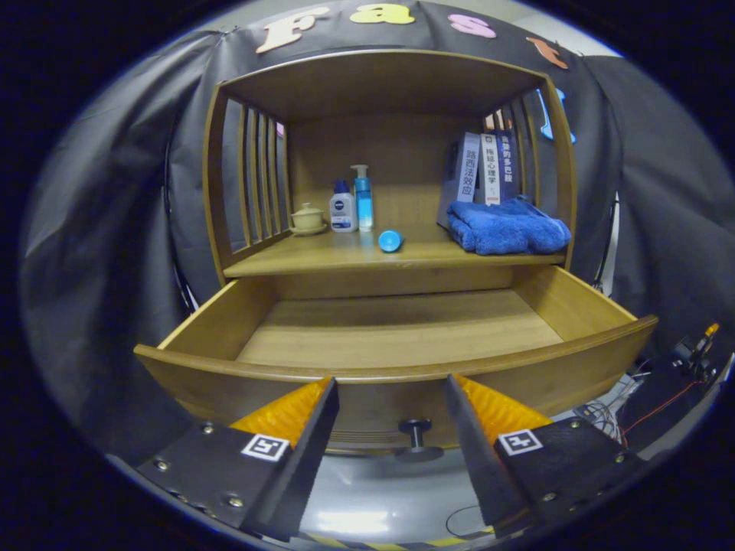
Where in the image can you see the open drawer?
[393,367]

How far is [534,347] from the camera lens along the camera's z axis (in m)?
0.277

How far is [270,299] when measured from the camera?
46.1cm

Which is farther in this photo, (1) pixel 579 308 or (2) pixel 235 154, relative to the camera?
(2) pixel 235 154

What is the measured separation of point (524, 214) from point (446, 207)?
216 mm

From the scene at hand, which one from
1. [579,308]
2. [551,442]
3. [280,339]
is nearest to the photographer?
[551,442]

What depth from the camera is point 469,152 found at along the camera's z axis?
420 millimetres

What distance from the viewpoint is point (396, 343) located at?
336mm

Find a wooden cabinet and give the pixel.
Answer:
[386, 84]

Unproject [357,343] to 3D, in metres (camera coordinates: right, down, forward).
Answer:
(-0.016, 0.110, 0.345)

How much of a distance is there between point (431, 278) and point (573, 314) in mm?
264

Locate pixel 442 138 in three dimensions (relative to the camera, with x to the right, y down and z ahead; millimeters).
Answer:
(189, -422, 554)

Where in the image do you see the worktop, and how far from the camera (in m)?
[355,256], 0.355 m

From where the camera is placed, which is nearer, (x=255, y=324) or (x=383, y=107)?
(x=255, y=324)

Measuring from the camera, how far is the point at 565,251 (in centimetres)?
29.5

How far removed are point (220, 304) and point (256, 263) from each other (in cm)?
9.8

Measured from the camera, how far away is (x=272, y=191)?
0.527 m

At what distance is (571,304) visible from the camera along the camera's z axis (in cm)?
26.4

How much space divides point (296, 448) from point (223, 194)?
0.404 meters

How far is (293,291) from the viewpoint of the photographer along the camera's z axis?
484 mm
